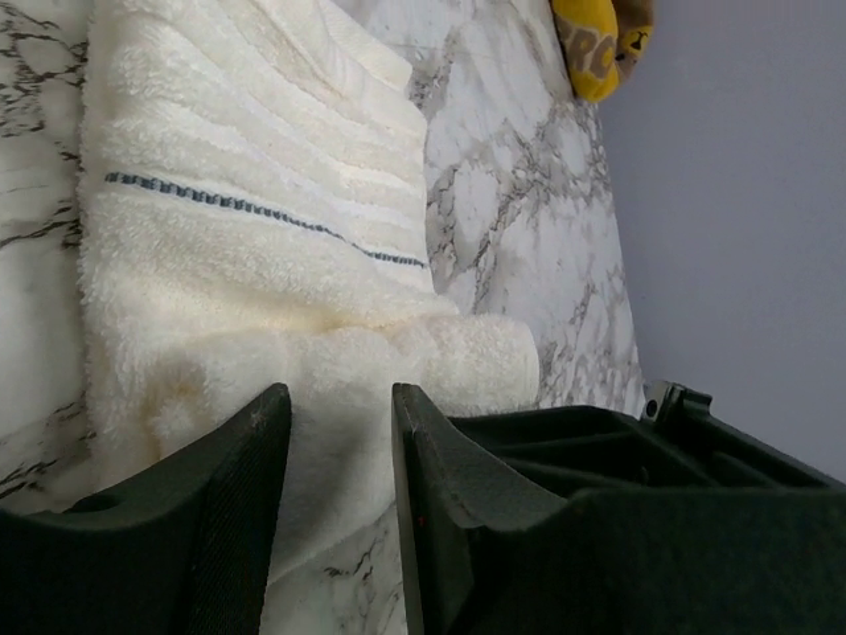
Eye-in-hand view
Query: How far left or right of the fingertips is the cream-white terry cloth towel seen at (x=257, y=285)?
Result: Should be 0.021 meters left.
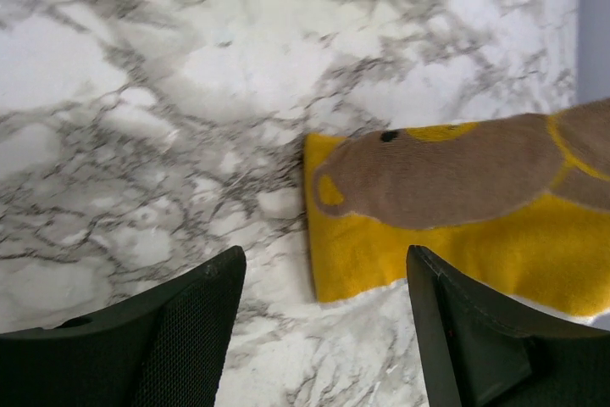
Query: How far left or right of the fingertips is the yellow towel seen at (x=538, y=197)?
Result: Should be 0.114 meters right.
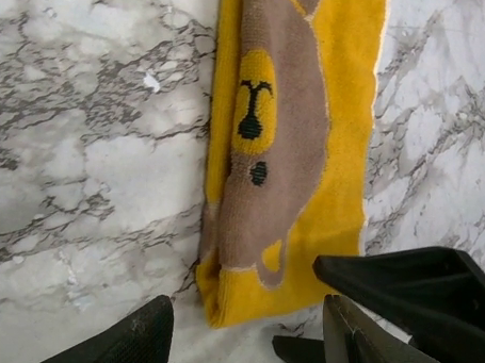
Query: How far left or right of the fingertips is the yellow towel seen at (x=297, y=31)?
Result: Should be 0.023 meters right.
